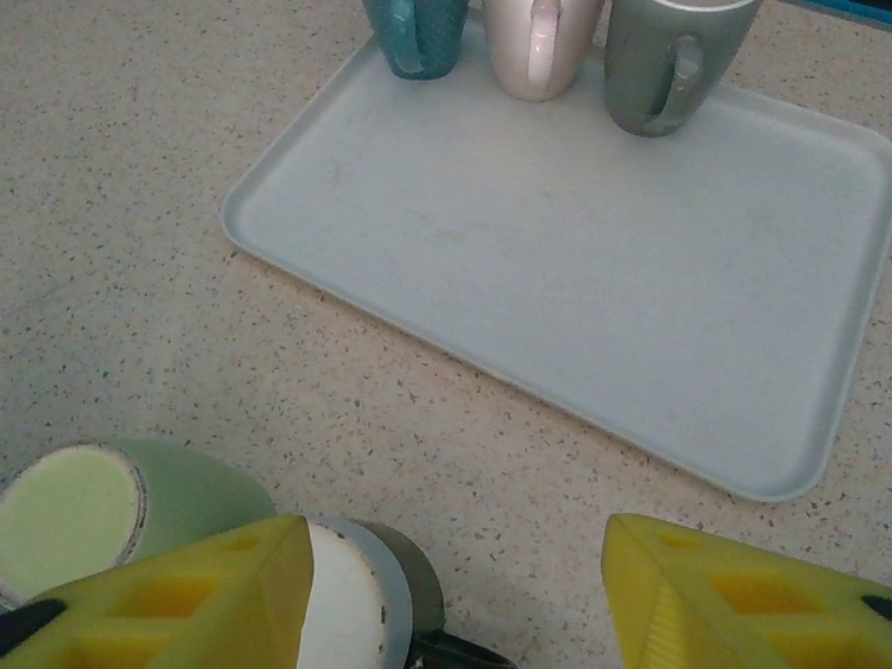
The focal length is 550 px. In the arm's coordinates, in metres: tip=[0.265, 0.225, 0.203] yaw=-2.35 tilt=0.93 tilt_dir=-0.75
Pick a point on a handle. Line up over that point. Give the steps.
Handle: at (407, 56)
Spot straight below the gripper: (472, 592)
Offset right in the picture ~ -0.032 m
Offset up in the picture ~ 0.297 m
Picture right, in the arm's axes = (cos(yaw), sin(yaw)) = (cos(-2.35), sin(-2.35)) = (-0.703, -0.711)
Picture up, in the arm's axes = (-sin(yaw), cos(yaw)) = (0.711, -0.703)
Move = offset right * picture right + offset up * picture up = -0.032 * (-0.703, -0.711) + 0.297 * (0.711, -0.703) = (0.234, -0.186) m
Target = tip + move = (0.265, 0.225) + (0.234, -0.186) = (0.499, 0.039) m
Distance to move = sqrt(0.234**2 + (-0.186)**2) = 0.299 m
Lined up already (within 0.02 m)? 0.299 >= 0.02, so no
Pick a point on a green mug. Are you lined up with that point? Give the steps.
Green mug: at (94, 508)
Spot straight below the gripper: (472, 592)
Offset right in the picture ~ -0.130 m
Offset up in the picture ~ 0.022 m
Picture right, in the arm's axes = (cos(yaw), sin(yaw)) = (cos(-2.35), sin(-2.35)) = (-0.703, -0.711)
Picture up, in the arm's axes = (-sin(yaw), cos(yaw)) = (0.711, -0.703)
Move = offset right * picture right + offset up * picture up = -0.130 * (-0.703, -0.711) + 0.022 * (0.711, -0.703) = (0.107, 0.077) m
Target = tip + move = (0.265, 0.225) + (0.107, 0.077) = (0.372, 0.302) m
Distance to move = sqrt(0.107**2 + 0.077**2) = 0.132 m
Lined up (within 0.02 m)? 0.132 >= 0.02, so no
